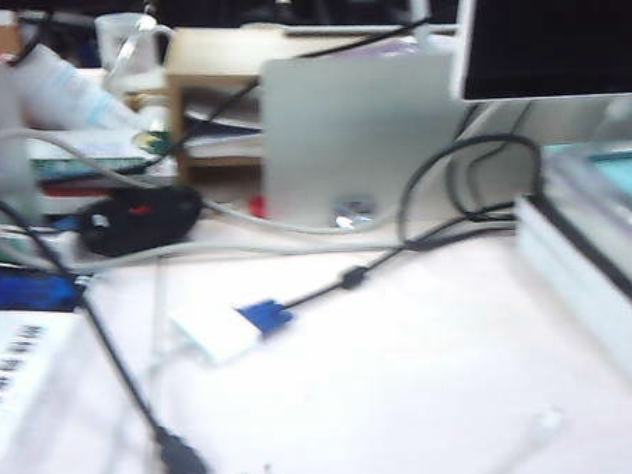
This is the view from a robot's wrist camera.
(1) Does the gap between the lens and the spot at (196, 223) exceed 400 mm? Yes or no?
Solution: Yes.
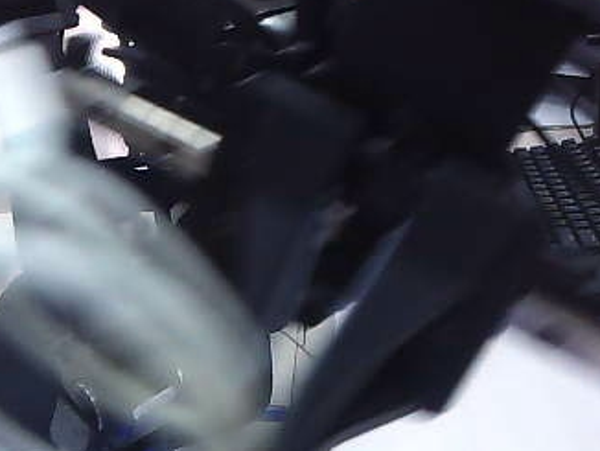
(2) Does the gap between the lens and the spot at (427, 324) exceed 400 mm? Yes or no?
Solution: No.
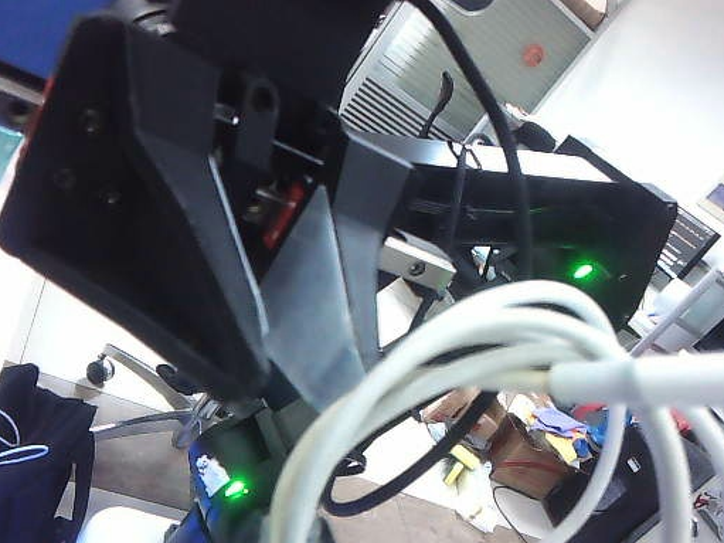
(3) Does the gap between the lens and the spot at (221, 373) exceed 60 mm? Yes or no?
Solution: Yes.
